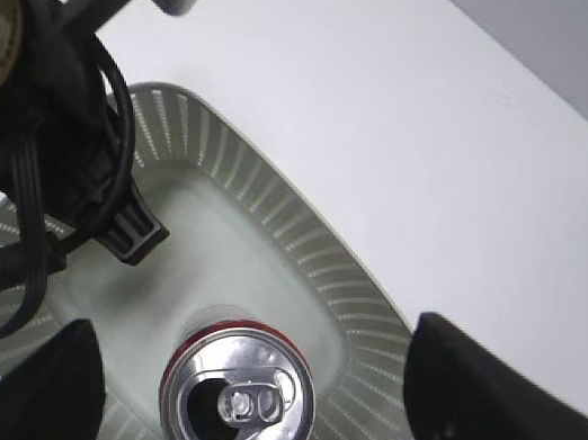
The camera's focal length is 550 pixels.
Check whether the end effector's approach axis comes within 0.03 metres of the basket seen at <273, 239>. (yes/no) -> no
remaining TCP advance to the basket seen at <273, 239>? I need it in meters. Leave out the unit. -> 0.232
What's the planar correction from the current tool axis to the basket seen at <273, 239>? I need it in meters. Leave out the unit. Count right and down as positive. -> (0.014, 0.072)
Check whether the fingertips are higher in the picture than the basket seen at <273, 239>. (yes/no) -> no
